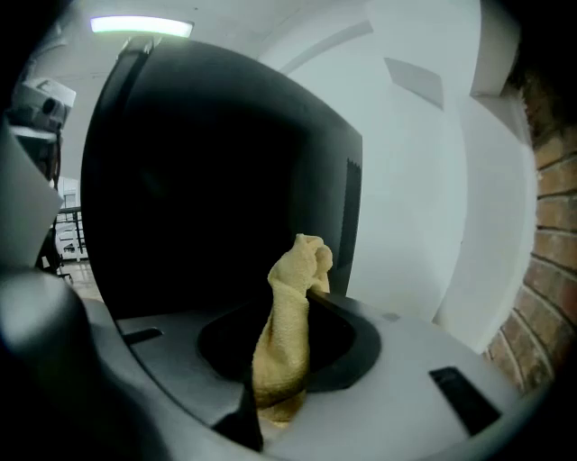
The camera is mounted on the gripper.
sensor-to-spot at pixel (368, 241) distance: 48.8 centimetres
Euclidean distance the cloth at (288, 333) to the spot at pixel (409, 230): 50.7 centimetres
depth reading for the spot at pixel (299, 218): 15.5 centimetres
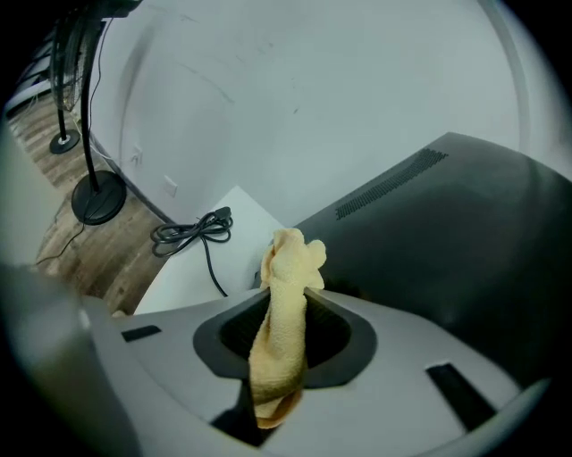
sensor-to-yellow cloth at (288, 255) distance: 10.5 centimetres
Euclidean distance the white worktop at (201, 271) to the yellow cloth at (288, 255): 20.2 centimetres
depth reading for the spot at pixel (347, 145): 36.5 centimetres
